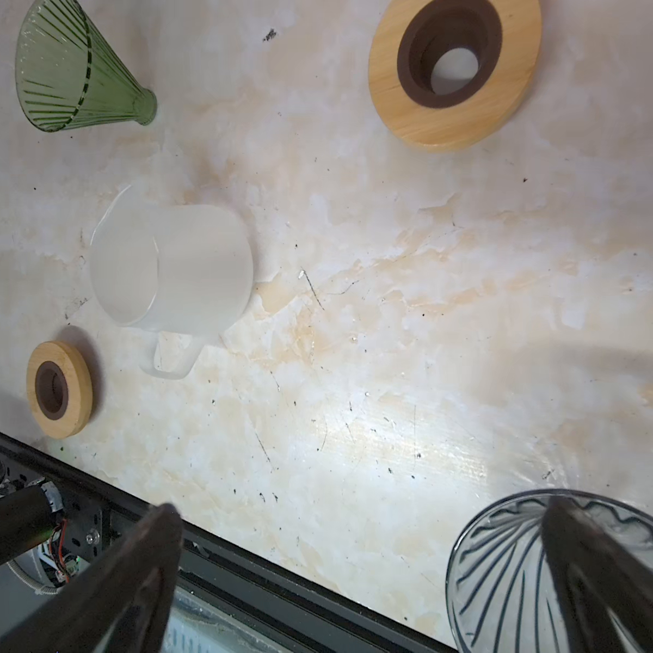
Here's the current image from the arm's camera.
How far in front of the end effector tip, along its axis, is the frosted white cup, in cm? No need to be exact. Use a full sentence.
Along the gripper's pointing direction, the frosted white cup lies ahead of the fingertips by 18 centimetres.
To point directly at the round wooden collar at (496, 28), which way does the arm need to shift in the wrist camera view, upward or downward? Use a full sentence.
In image space, the end effector points at the round wooden collar at (496, 28) after moving up.
Tell me the sideways distance I'd have to cover to line up with the frosted white cup. Give it in cm. No need to be exact. Use a full sentence.
The left/right gap between the gripper fingers and the frosted white cup measures 13 centimetres to the left.
